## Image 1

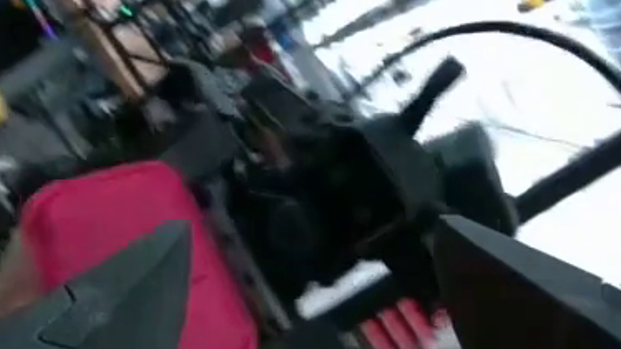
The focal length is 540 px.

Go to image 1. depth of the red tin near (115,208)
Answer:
0.151 m
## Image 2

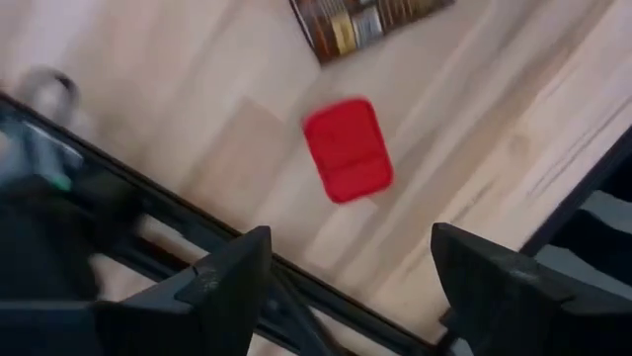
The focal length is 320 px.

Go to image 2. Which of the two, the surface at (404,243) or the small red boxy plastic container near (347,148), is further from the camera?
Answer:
The surface at (404,243)
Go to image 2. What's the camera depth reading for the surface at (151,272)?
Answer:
0.296 m
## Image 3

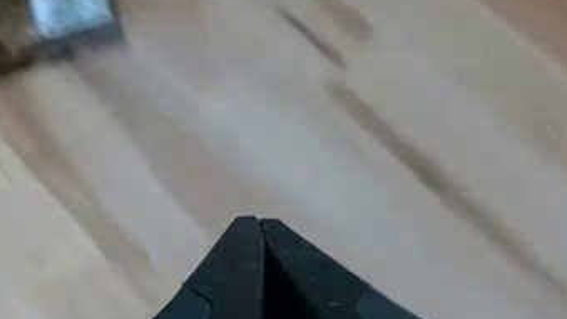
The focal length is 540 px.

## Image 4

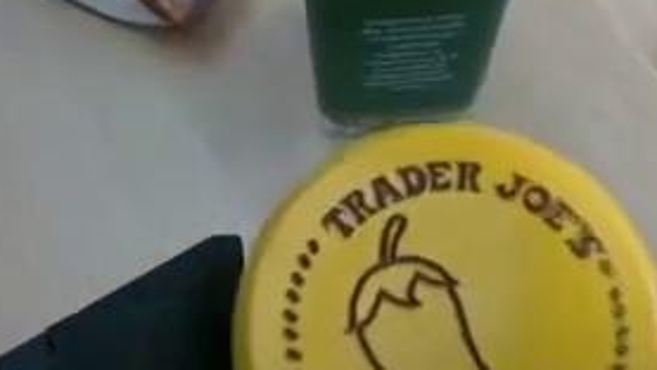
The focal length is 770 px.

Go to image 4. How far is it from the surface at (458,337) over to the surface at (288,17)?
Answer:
0.154 m
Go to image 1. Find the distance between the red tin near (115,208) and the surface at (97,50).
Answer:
2.207 m
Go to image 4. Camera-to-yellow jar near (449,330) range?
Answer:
0.081 m
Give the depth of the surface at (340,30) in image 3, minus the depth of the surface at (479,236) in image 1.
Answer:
0.185 m
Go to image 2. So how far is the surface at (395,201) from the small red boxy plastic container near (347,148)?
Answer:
0.124 m
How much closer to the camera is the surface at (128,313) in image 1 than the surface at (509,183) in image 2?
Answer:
0.245 m
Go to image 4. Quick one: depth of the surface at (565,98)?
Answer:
0.206 m
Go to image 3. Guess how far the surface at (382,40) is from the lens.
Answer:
0.280 m
